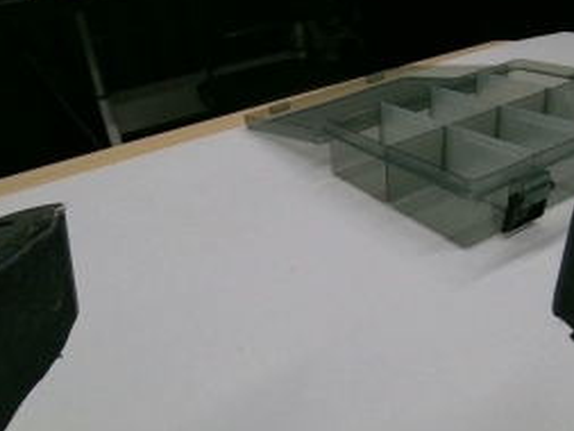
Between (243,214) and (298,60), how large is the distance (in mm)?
1404

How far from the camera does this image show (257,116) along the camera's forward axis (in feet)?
1.509

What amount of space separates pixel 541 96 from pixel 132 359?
31.0 centimetres

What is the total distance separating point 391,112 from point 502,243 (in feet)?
0.430

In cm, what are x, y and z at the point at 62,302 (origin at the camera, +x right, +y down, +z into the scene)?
(-3.8, 1.5, 8.3)

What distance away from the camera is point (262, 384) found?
196mm

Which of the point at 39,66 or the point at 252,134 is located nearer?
the point at 252,134

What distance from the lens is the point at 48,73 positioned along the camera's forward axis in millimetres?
1712

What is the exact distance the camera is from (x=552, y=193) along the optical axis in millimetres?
281

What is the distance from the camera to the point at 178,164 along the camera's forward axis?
1.310ft

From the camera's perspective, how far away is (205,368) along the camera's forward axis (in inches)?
8.13

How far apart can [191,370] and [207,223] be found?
0.404 ft

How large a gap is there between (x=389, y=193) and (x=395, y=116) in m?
0.072

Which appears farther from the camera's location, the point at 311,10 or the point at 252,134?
the point at 311,10

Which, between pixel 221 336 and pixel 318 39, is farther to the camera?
pixel 318 39

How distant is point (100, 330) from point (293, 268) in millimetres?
100

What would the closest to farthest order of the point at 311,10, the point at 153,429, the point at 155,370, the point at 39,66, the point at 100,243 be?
1. the point at 153,429
2. the point at 155,370
3. the point at 100,243
4. the point at 311,10
5. the point at 39,66

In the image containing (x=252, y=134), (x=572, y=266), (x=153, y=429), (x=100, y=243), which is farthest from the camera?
(x=252, y=134)

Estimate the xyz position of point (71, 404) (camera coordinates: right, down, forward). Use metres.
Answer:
(-0.087, 0.076, 0.195)

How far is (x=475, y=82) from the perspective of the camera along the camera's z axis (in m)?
0.392

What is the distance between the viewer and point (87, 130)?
1.794m

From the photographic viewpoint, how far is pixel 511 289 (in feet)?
0.754

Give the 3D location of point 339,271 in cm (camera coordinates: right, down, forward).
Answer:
(2.7, 2.9, 25.5)
